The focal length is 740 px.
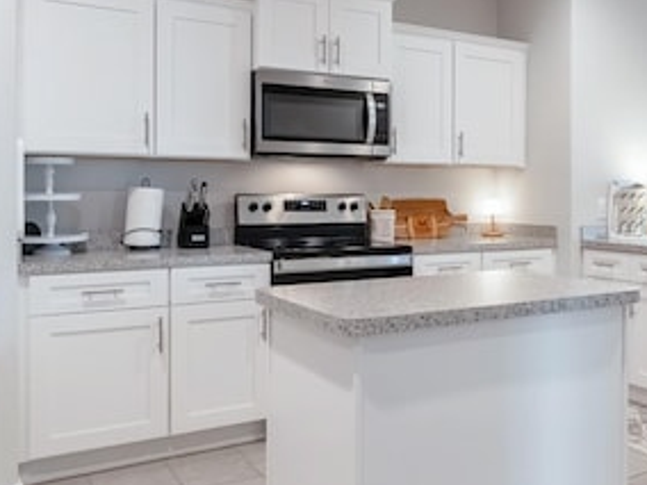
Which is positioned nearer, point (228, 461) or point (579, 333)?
point (579, 333)

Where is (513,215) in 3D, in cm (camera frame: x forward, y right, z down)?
(471, 125, -18)

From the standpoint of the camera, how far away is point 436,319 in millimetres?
1737

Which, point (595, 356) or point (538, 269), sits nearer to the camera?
point (595, 356)

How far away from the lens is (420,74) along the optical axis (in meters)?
4.29

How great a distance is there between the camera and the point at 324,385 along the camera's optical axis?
1876 millimetres

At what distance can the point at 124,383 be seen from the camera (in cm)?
337

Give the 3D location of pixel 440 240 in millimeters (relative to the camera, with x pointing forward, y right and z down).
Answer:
(4369, 704, -14)

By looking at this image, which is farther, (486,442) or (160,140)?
(160,140)

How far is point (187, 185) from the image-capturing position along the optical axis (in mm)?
4088

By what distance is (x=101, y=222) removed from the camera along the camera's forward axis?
3.90 meters

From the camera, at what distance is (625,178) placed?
14.4 ft

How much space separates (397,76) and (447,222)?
1004 mm

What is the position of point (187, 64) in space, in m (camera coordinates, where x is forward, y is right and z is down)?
(3.72, -0.62, -0.86)

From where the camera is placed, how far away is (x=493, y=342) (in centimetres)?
186

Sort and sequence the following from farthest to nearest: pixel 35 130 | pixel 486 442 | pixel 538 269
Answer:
pixel 538 269 → pixel 35 130 → pixel 486 442

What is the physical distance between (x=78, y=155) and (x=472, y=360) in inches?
97.3

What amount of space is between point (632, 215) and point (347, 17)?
80.7 inches

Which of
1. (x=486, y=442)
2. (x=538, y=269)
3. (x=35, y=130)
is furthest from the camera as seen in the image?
(x=538, y=269)

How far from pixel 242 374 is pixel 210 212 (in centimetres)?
98

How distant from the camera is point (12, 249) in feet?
10.0

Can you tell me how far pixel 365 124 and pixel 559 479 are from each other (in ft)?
8.04

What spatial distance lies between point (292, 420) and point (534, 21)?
11.0ft
